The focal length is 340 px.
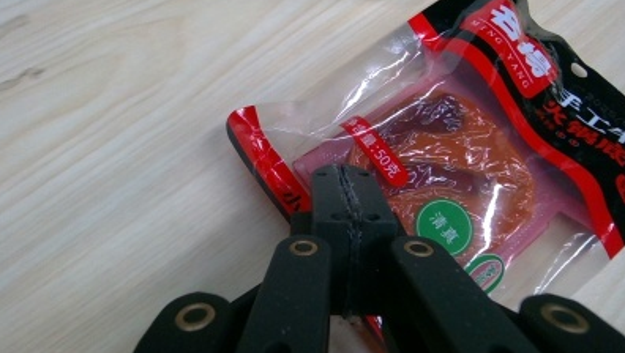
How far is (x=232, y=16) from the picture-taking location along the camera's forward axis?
5.84 inches

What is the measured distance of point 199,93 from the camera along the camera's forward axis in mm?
136

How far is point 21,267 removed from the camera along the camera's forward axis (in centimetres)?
11.2

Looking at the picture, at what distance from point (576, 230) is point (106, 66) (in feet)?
0.61

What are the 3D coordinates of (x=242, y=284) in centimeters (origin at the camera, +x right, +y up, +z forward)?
(-2.4, -3.7, 11.7)

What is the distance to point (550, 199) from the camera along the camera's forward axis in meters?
0.12

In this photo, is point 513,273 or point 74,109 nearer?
point 513,273

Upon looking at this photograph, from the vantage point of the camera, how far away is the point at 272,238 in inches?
4.84

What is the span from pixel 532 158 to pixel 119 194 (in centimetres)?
14.7

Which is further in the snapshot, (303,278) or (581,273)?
(581,273)

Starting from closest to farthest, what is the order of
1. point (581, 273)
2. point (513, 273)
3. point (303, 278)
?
point (303, 278)
point (513, 273)
point (581, 273)

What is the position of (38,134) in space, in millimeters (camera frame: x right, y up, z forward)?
(-102, 16, 126)

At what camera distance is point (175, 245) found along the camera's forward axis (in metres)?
0.12

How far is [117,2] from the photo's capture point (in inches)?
5.71

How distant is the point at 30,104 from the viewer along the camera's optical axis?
0.423 feet

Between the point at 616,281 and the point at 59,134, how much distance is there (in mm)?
217

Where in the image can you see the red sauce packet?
(482, 141)

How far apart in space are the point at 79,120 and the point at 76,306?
0.07m
